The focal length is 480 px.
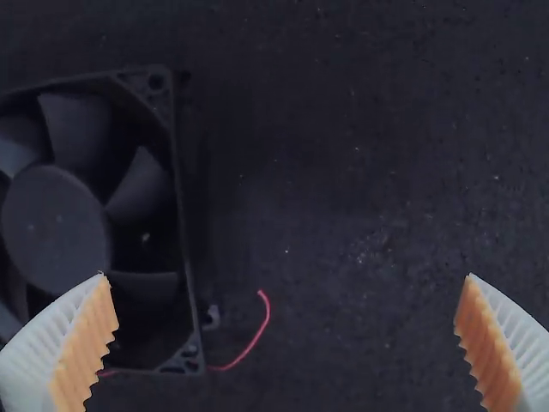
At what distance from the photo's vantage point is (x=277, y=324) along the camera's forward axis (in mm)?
171

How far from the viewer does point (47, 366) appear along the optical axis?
8.9 centimetres

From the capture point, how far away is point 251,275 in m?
0.166

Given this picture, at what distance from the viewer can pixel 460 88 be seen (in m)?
0.143

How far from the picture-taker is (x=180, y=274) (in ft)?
0.463

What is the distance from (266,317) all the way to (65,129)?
0.097 metres

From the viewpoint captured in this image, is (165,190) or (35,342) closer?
(35,342)

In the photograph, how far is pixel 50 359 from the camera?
0.091 m

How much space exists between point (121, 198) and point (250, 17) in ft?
0.231

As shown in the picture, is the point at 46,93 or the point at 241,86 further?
the point at 241,86

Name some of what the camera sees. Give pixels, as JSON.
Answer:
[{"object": "thin red wire", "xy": [257, 334]}]

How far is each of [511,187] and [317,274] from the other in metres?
0.078

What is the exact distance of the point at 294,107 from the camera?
0.149 m

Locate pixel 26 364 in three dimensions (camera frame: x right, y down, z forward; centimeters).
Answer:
(-5.9, 3.4, 8.8)

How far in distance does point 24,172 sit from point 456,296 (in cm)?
15.9

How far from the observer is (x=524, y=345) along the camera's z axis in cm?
9.4

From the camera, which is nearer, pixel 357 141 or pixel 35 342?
pixel 35 342

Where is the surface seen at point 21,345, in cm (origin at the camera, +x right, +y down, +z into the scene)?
(-6.2, 3.1, 9.3)
